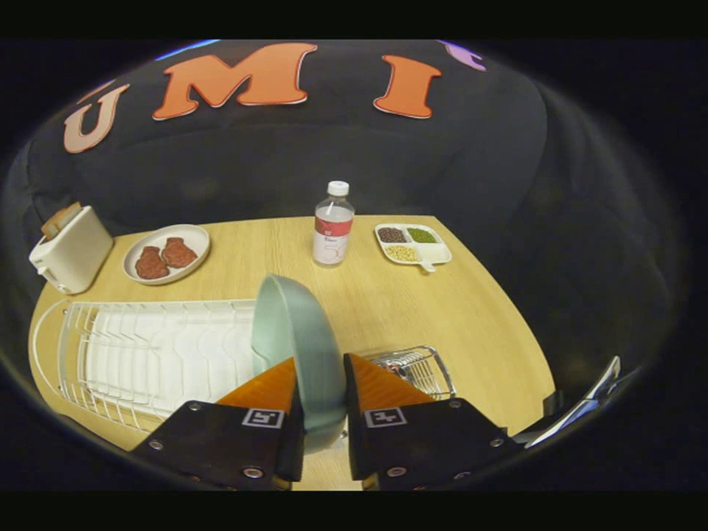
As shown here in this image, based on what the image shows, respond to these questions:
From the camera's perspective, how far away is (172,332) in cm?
27.2

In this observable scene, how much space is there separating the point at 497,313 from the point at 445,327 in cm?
14.8

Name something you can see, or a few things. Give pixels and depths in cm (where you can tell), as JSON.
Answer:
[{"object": "tray", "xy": [414, 245], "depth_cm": 53.2}, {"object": "basket", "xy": [418, 369], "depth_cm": 29.8}, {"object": "plate", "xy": [296, 346]}, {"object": "toaster", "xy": [71, 249]}, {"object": "dish", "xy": [166, 254], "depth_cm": 38.0}, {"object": "rack", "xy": [149, 354], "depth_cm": 23.3}]

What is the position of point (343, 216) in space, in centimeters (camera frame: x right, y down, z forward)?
(-1.5, -8.9, 37.5)

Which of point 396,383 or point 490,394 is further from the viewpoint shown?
point 490,394

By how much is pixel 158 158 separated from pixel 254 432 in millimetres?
638

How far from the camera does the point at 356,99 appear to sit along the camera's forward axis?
414 mm

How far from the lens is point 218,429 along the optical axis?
0.052 metres

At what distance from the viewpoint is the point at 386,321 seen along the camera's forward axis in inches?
15.06

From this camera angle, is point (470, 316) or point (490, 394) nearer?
point (490, 394)

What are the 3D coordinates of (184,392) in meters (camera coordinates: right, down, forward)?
(-0.211, 0.190, 0.212)

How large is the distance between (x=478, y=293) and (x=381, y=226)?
284mm

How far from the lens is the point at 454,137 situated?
1.727 feet

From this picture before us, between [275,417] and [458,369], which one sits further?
[458,369]

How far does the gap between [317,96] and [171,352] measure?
23.92 inches

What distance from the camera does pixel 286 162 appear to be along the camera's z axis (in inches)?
19.48

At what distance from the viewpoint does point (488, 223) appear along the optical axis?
29.41 inches

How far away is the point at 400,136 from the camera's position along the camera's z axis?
1.661 feet
